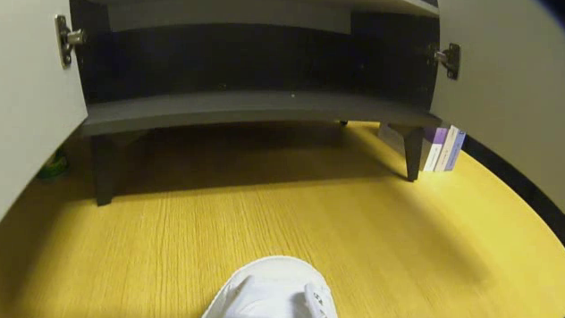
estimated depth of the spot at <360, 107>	35.8 cm
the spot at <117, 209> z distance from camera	29.8 cm
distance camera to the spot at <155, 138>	48.6 cm
